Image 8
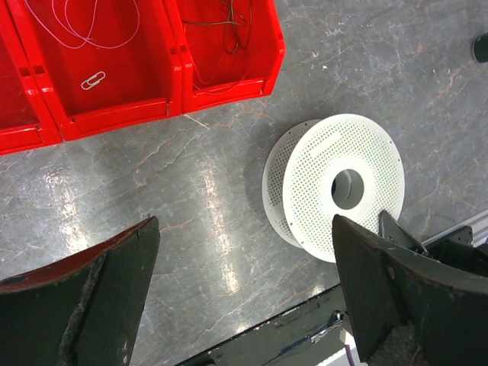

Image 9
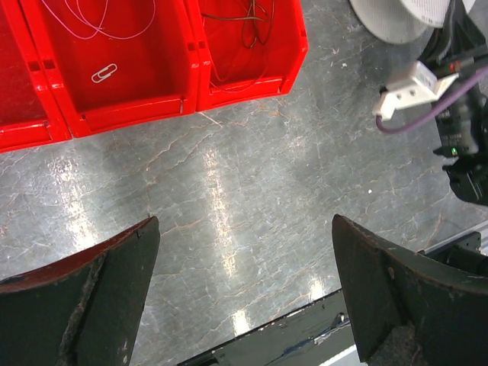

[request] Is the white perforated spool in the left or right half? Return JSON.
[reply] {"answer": "right"}
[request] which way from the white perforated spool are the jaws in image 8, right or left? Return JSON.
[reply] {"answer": "left"}
